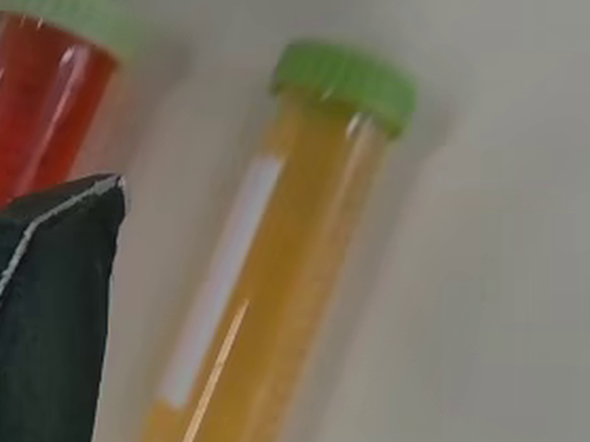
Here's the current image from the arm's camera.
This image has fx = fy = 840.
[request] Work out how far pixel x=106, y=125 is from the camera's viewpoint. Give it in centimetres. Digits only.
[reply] 21.2
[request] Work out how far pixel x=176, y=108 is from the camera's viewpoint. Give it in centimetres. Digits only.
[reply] 21.3
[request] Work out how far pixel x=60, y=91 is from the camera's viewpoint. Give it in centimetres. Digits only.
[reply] 18.7
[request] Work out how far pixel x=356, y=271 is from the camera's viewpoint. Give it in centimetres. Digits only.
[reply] 21.2
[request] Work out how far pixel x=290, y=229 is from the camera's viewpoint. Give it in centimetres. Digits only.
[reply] 19.0
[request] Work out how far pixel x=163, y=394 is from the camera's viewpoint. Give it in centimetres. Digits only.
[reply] 19.5
